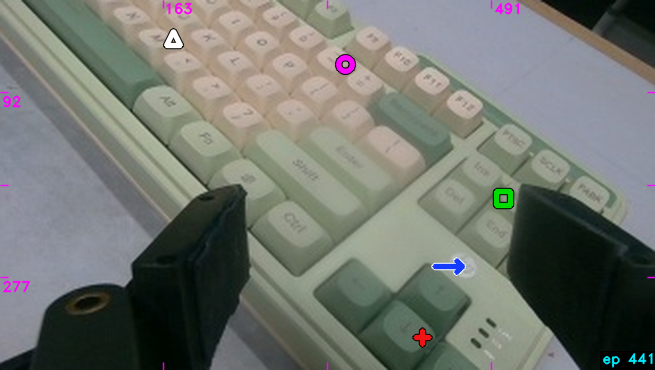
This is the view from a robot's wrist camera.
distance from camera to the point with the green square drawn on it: 16.4 centimeters
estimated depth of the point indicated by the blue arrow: 15.1 centimeters
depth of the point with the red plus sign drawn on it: 12.5 centimeters
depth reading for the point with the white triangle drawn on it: 19.2 centimeters
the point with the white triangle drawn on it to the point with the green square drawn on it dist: 15.5 centimeters
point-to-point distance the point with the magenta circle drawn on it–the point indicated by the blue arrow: 10.5 centimeters
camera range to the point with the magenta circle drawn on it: 19.9 centimeters
